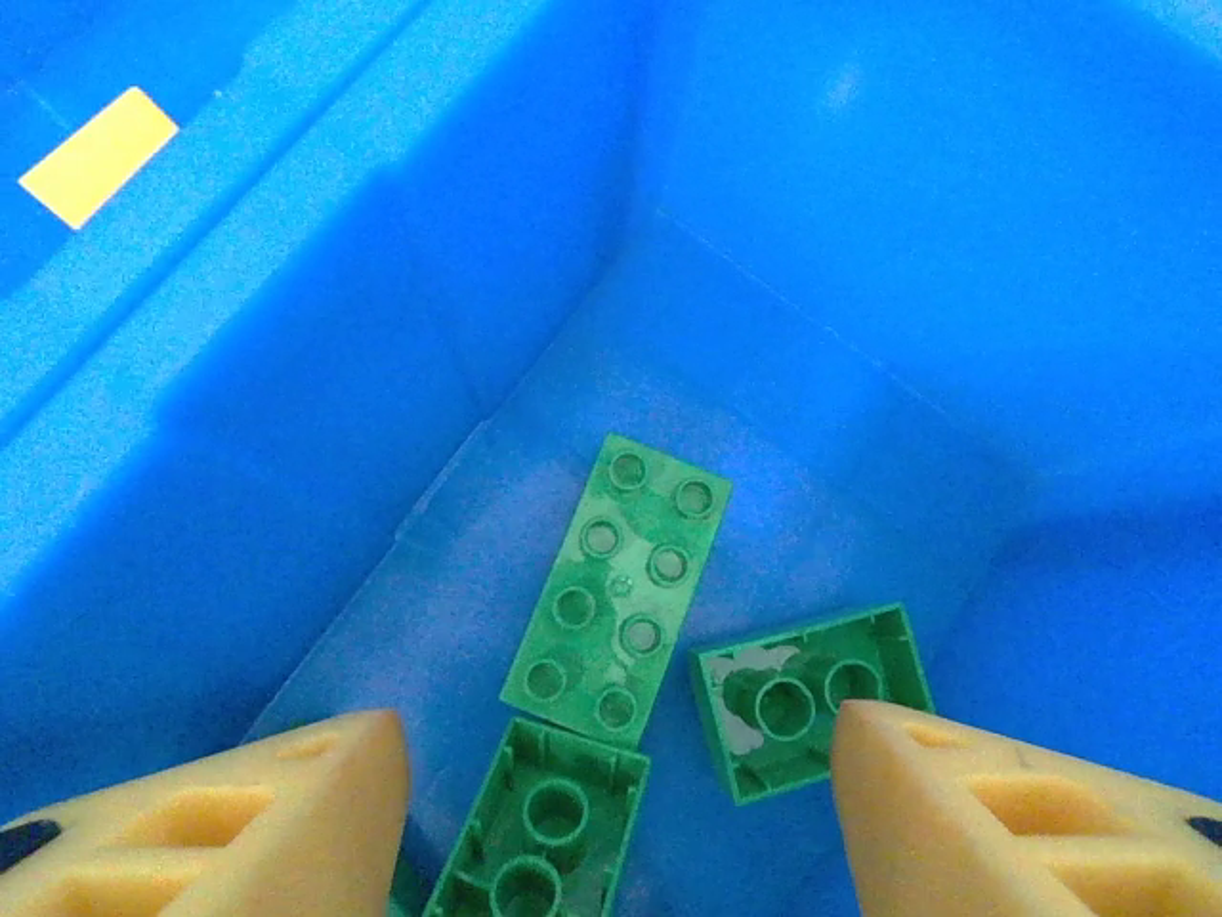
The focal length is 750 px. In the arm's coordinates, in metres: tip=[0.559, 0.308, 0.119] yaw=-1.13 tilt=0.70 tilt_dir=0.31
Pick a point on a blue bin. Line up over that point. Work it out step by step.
Blue bin: pixel (871, 256)
Going straight down, the gripper lands at: (588, 704)
Error right in the picture: about 0.062 m
Error up in the picture: about 0.094 m
Picture right, in the arm's axes = (cos(yaw), sin(yaw)) = (cos(-1.13), sin(-1.13)) = (0.427, -0.904)
Picture up, in the arm's axes = (-sin(yaw), cos(yaw)) = (0.904, 0.427)
Move = error right * picture right + error up * picture up = 0.062 * (0.427, -0.904) + 0.094 * (0.904, 0.427) = (0.111, -0.016) m
New position = tip + move = (0.559, 0.308) + (0.111, -0.016) = (0.670, 0.292) m
Distance to move = sqrt(0.111^2 + (-0.016)^2) = 0.112 m
Lined up before the move (within 0.02 m)? 0.112 >= 0.02, so no
